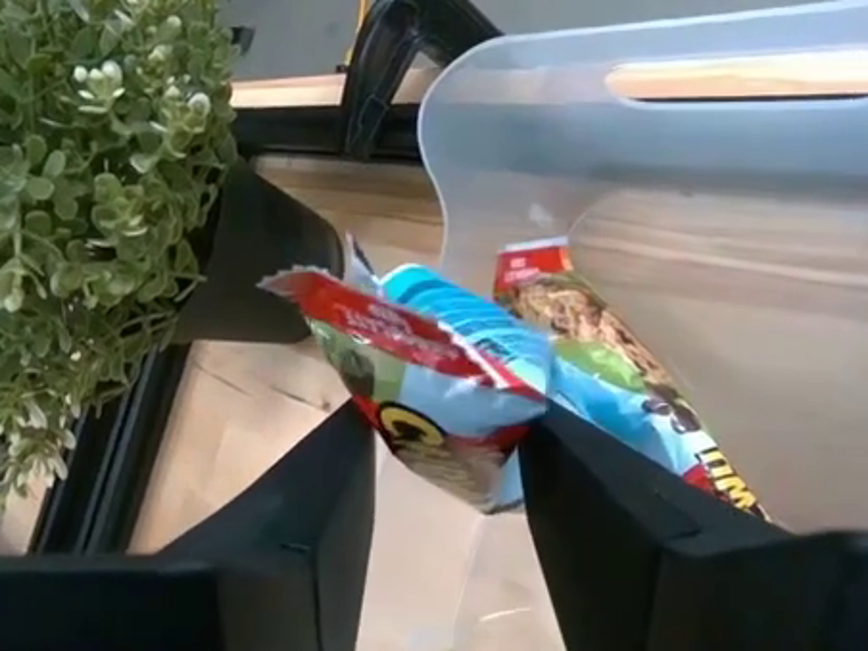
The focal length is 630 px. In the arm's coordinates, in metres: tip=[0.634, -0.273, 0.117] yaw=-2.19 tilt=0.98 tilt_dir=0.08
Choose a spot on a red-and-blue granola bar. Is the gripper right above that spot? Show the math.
Red-and-blue granola bar: at (425, 371)
Going straight down, the gripper lands at: (669, 462)
Offset right in the picture ≈ 0.014 m, after correcting for the viewing angle (in raw pixels, the point is left of the landing spot)
Offset up in the picture ≈ 0.003 m
Picture right, in the arm's axes = (cos(yaw), sin(yaw)) = (cos(-2.19), sin(-2.19)) = (-0.580, -0.814)
Picture up, in the arm's axes = (-sin(yaw), cos(yaw)) = (0.814, -0.580)
Move = offset right * picture right + offset up * picture up = 0.014 * (-0.580, -0.814) + 0.003 * (0.814, -0.580) = (-0.006, -0.013) m
Goal = tip + move = (0.634, -0.273) + (-0.006, -0.013) = (0.628, -0.286) m
Distance to move = sqrt((-0.006)^2 + (-0.013)^2) = 0.014 m
Lined up (within 0.02 m)? 0.014 < 0.02, so yes
